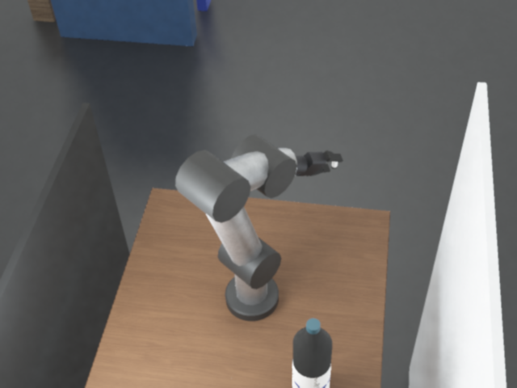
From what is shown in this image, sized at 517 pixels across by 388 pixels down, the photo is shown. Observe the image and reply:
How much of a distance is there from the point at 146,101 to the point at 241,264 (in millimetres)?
2299

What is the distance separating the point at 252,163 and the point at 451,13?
10.162ft

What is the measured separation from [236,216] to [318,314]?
1.573 feet

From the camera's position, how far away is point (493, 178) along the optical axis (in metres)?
3.51

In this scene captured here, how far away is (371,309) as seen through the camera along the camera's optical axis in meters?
1.98

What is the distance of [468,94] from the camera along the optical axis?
153.88 inches

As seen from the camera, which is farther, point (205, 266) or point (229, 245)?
point (205, 266)

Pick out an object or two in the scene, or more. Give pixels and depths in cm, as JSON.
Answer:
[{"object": "bottle", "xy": [312, 356], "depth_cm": 162.4}]

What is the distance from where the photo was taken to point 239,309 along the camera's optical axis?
1.95 metres

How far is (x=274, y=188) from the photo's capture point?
1771mm

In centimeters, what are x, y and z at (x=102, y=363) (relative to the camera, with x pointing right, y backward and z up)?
(-39.6, -190.2, -42.9)

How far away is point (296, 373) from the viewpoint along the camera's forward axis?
1.71m

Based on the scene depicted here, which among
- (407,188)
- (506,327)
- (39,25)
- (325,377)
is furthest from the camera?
(39,25)

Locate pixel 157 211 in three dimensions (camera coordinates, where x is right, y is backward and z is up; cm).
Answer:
(-30.2, -223.3, -5.2)

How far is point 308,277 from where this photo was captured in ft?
6.75

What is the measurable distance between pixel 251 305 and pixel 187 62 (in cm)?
244.8

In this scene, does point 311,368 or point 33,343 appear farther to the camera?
point 33,343

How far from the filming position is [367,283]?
6.686ft
